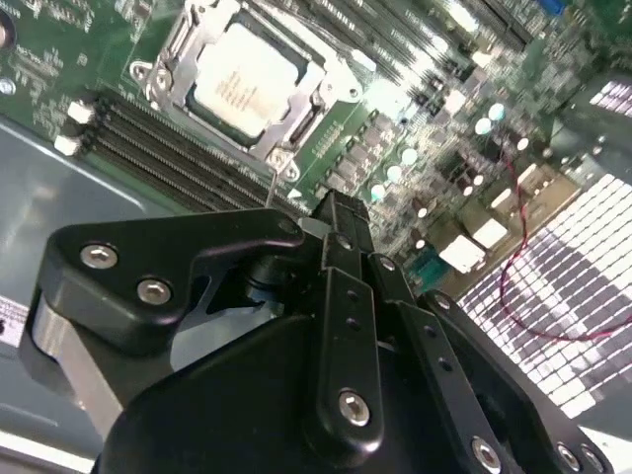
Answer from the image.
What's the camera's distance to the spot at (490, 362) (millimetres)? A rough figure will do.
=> 102 mm
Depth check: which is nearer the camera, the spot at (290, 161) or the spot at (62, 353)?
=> the spot at (62, 353)
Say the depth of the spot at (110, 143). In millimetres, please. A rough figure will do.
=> 215 mm
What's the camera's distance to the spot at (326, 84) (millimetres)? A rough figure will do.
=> 199 mm
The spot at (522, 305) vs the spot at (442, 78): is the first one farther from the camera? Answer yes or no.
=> yes
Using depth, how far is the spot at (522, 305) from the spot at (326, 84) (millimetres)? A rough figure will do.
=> 217 mm
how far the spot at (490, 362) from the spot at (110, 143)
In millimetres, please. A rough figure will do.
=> 212 mm
